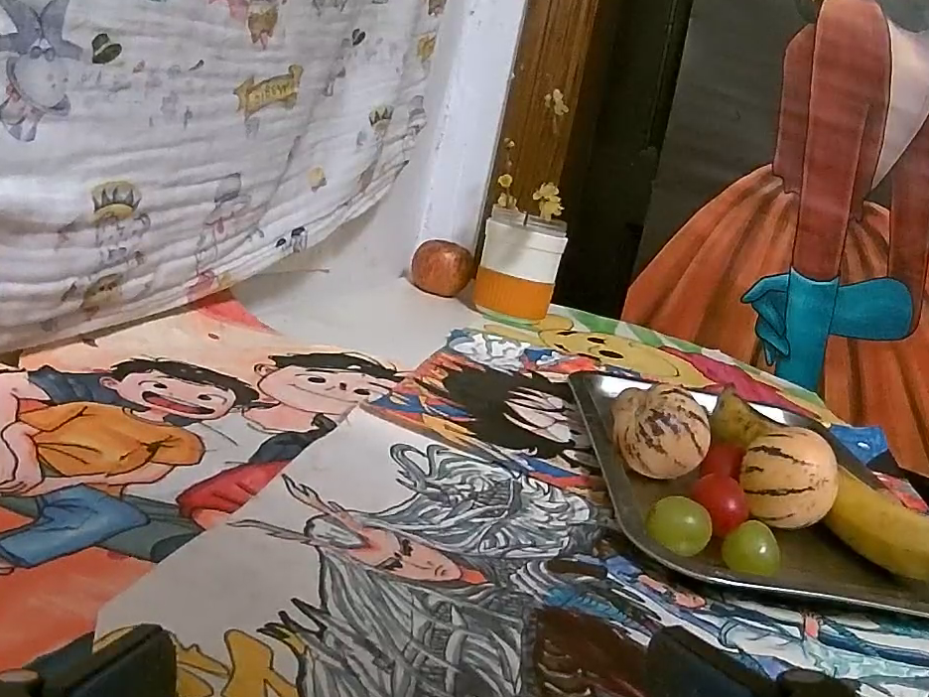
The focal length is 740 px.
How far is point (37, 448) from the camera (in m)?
0.256
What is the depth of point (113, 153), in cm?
30.4
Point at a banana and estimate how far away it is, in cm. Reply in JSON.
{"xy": [924, 547], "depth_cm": 28.5}
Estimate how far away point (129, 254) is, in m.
0.344
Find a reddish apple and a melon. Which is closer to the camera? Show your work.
Reddish apple: pixel (439, 269), depth: about 75.4 cm
Melon: pixel (791, 467), depth: about 32.6 cm
Depths: 32.6 < 75.4
Answer: melon
